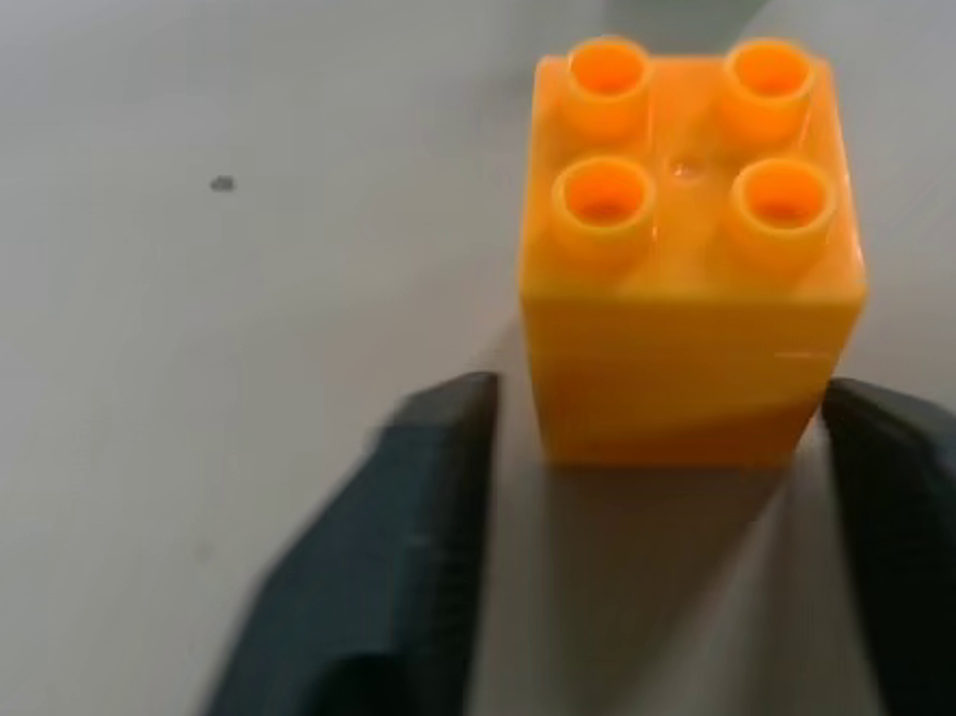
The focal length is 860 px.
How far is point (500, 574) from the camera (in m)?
0.10
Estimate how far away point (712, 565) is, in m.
0.10
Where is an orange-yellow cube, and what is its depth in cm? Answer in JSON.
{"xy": [695, 271], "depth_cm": 8.1}
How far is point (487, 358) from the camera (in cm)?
11.1
